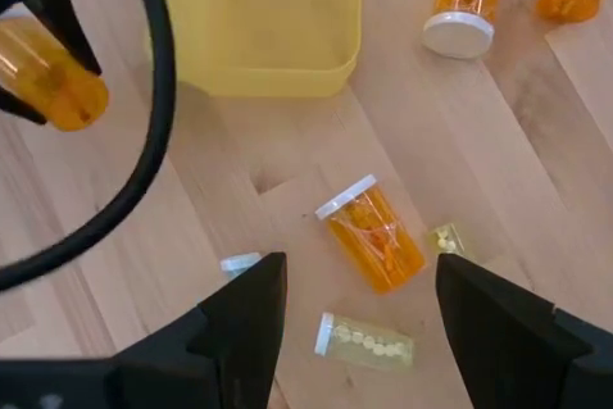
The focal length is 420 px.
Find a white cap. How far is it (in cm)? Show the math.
Location: (457, 32)
Opposite edges: (423, 29), (491, 40)
Apparent size = √((491 − 423)² + (40 − 29)²) = 69 px
Actual size ≈ 4.5 cm
Distance = focal length × actual size ÷ apparent size = 420 × 4.5 ÷ 69 = 27.4 cm
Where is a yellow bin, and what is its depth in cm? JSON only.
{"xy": [267, 21], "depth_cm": 30.7}
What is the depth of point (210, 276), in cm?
29.5
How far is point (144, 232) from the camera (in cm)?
29.9
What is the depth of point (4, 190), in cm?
30.6
